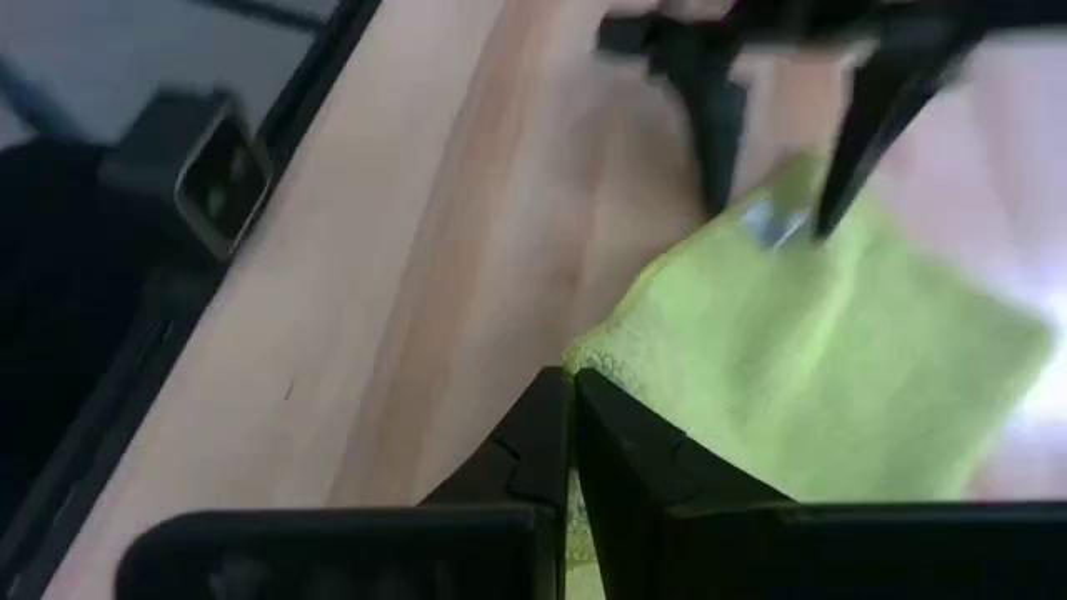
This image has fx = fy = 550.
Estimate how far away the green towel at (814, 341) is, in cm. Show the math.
Physical span ≈ 15.1 cm
Edge pixels: (672, 250), (985, 451)
Apparent span = √((985 − 672)² + (451 − 250)²) = 372 px
Distance from the camera = focal length × physical span / apparent span = 550 × 15.1 / 372 = 22.3 cm
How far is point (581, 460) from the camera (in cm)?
9.4
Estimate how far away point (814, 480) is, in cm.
20.6
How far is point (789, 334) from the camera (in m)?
0.23
